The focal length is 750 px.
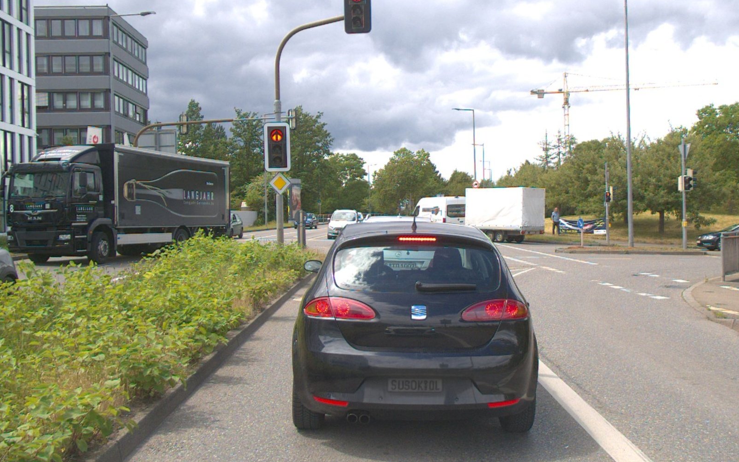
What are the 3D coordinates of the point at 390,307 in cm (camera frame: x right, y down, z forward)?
(13, 47, 480)

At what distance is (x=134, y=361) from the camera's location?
5.64 m

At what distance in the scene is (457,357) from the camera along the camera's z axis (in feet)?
15.6

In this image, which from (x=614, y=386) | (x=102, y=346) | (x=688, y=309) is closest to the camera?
(x=102, y=346)

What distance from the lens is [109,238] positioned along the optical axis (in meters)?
22.7

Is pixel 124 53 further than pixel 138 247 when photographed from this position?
Yes

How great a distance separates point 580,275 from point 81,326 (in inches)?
586

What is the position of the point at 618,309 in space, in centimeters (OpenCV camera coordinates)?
(413, 124, 1229)

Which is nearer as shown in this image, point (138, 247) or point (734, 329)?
point (734, 329)

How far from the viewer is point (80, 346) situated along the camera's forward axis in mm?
5934

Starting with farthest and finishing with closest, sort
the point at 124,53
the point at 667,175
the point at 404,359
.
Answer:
the point at 124,53 → the point at 667,175 → the point at 404,359

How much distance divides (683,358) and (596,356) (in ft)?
3.16

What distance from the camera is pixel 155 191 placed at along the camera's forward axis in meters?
25.0

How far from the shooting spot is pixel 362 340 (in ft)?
15.9

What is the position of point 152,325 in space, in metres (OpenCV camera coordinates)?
(-1.94, 0.80, 6.75)

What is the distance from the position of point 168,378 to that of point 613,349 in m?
5.39

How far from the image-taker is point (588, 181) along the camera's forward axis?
180 feet

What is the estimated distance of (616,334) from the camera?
9704 mm

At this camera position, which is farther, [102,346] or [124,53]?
[124,53]

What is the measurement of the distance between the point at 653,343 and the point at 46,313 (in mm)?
6806

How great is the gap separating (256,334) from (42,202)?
14972 mm

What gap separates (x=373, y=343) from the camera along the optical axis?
476 centimetres

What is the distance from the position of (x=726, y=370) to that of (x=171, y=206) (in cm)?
2129
